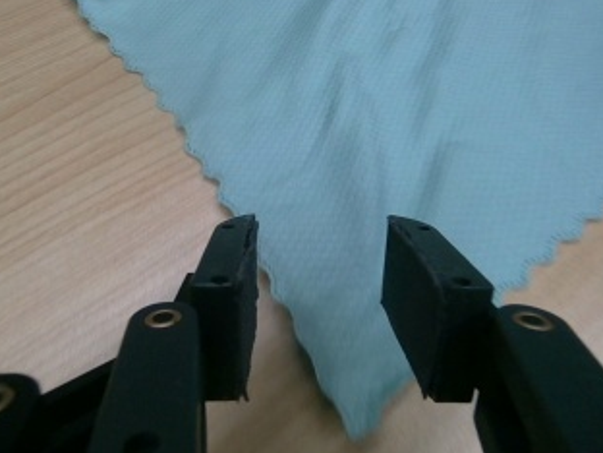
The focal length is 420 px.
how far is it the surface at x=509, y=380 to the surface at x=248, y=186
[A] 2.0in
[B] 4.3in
B

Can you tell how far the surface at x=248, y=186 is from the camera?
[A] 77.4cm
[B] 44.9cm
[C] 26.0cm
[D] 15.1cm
D

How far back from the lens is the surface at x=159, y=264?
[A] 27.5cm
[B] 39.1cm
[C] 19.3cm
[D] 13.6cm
D

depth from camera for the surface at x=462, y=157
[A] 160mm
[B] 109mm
A

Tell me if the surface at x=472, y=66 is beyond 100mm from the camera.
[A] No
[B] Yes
B

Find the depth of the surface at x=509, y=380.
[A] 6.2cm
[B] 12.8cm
A

